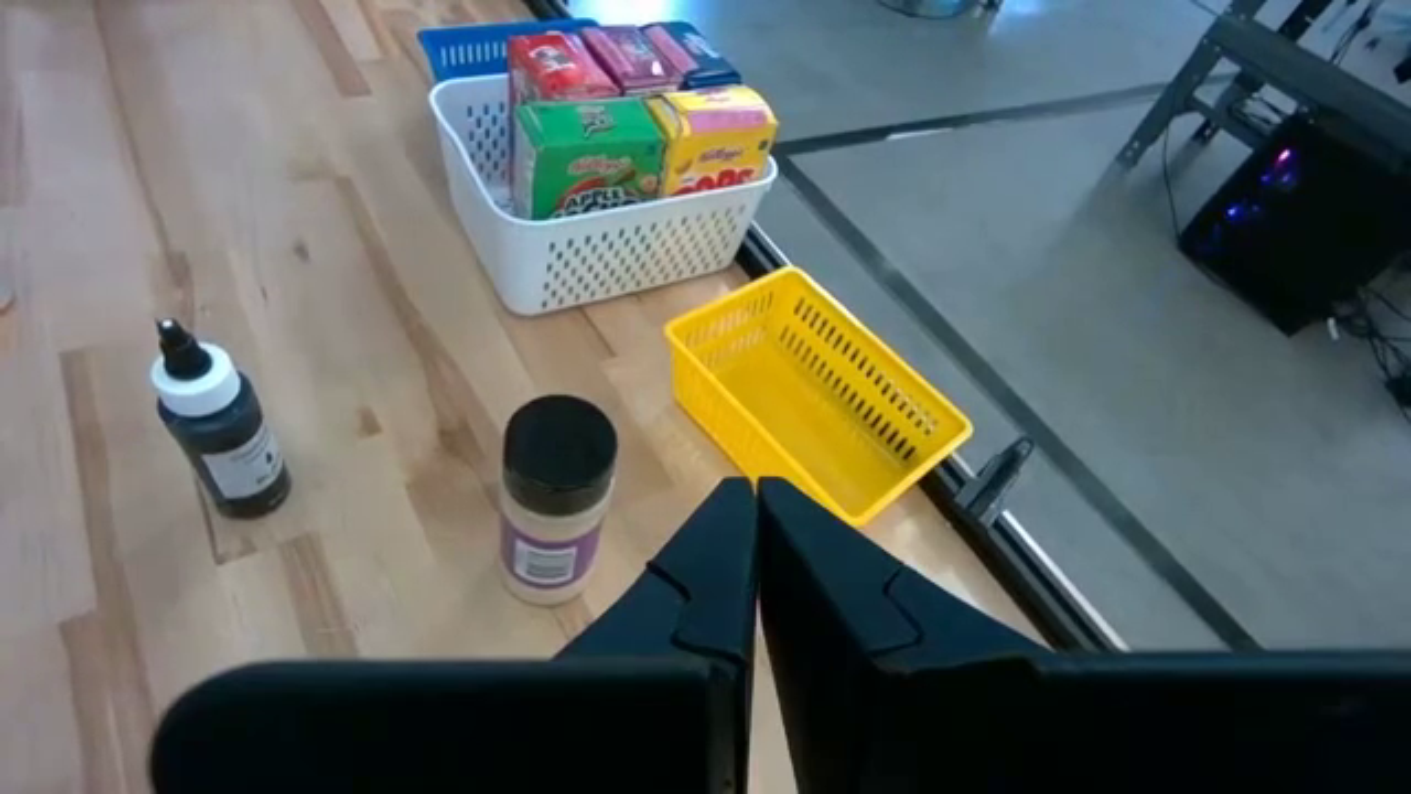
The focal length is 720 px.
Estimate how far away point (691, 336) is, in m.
0.416
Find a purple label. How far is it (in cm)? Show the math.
Pixel: (545, 563)
Edge pixels: (502, 552), (594, 557)
Size in pixels = √((594 − 502)² + (557 − 552)²) = 92 px
True size ≈ 4.1 cm
Distance from the camera = focal length × true size ÷ size in pixels = 720 × 4.1 ÷ 92 = 32.1 cm
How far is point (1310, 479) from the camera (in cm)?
178.0
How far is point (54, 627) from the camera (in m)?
0.298
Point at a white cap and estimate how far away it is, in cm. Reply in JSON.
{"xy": [192, 398], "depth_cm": 27.6}
